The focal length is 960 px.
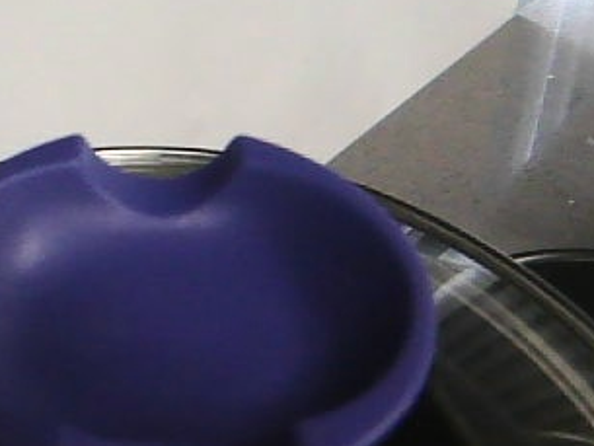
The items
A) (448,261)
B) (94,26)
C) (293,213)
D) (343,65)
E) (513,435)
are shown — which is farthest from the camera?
(343,65)

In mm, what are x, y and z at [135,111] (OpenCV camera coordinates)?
(-77, -53, 451)

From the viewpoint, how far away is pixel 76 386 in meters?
0.094

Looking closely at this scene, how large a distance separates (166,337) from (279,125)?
1.619ft

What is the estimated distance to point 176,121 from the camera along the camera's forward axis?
1.594 ft

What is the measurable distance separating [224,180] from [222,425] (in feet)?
0.104

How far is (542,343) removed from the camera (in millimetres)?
177

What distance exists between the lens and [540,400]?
172mm

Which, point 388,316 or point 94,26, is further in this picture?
point 94,26

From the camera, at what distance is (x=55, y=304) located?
102 mm

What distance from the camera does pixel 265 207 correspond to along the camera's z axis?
4.44 inches

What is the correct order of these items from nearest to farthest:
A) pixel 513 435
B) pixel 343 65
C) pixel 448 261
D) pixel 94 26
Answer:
pixel 513 435 < pixel 448 261 < pixel 94 26 < pixel 343 65

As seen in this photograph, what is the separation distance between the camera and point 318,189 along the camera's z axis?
0.113 m

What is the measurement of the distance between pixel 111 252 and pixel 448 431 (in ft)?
0.134

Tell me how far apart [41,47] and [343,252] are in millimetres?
299

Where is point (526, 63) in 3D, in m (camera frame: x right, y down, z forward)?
(0.188, -0.133, 0.819)

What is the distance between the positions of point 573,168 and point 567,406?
1.779 feet

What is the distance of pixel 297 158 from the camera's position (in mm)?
117

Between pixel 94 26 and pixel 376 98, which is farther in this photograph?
pixel 376 98

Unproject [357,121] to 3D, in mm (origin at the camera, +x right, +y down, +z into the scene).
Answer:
(43, -72, 693)

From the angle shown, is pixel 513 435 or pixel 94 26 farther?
pixel 94 26

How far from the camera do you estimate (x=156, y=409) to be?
9.5 centimetres

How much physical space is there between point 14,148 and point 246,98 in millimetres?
182
